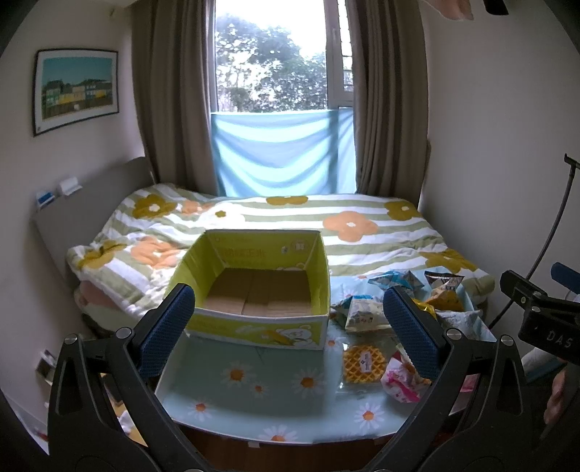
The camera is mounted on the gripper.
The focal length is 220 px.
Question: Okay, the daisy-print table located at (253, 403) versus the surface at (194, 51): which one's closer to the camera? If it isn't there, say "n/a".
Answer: the daisy-print table located at (253, 403)

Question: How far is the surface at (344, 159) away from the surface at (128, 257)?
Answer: 1.55 m

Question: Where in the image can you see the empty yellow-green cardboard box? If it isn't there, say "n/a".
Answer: (253, 329)

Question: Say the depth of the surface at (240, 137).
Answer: 1.59 m

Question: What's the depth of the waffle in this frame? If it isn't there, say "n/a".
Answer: 0.32 m

